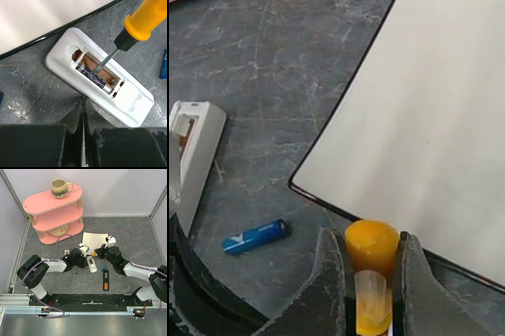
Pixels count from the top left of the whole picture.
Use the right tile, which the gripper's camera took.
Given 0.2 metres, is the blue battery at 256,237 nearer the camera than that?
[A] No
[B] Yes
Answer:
A
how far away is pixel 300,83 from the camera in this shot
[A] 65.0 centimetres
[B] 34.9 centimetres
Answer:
B
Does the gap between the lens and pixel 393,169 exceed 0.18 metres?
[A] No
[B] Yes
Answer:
B
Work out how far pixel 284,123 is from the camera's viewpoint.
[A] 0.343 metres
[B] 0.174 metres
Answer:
A
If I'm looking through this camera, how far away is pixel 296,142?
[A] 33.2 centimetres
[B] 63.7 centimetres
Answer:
A
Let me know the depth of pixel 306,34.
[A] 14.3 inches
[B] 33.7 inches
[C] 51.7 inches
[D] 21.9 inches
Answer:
A
